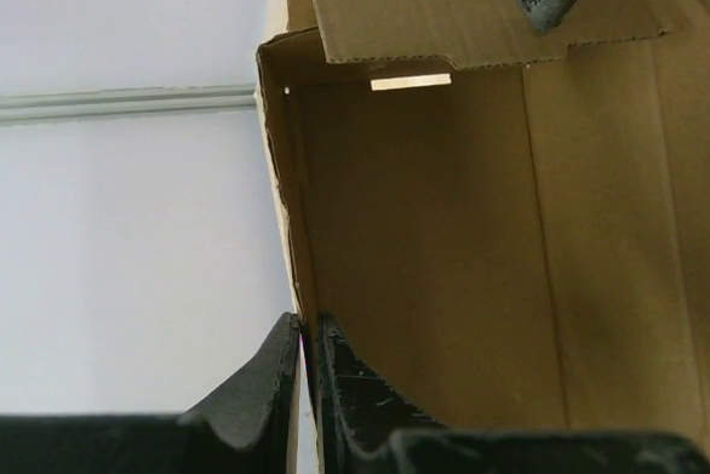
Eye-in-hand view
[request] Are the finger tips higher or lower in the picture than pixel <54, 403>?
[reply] Higher.
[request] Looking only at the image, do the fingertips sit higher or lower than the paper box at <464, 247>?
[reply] Lower.
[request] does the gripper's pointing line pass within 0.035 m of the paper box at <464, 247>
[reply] No.
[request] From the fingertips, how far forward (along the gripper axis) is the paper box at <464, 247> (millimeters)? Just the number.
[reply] 46
